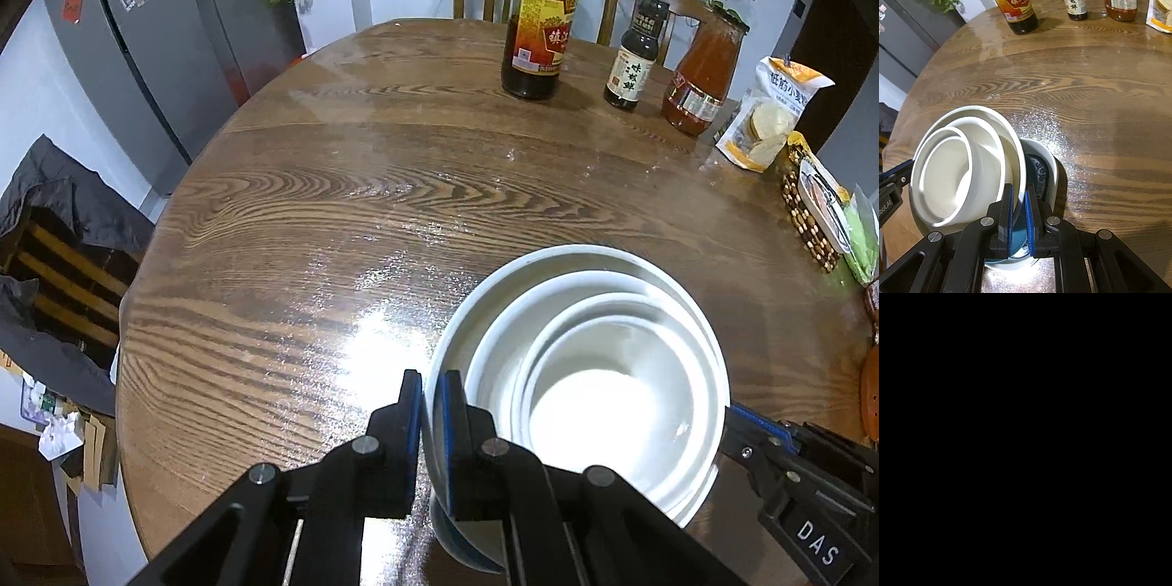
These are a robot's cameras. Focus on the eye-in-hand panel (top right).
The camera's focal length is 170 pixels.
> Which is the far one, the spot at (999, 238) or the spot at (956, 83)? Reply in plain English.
The spot at (956, 83) is farther.
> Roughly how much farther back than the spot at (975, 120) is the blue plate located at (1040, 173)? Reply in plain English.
by 2.9 centimetres
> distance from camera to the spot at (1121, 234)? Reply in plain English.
13.9 centimetres or so.
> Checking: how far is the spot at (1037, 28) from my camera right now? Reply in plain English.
30.4 centimetres or so.
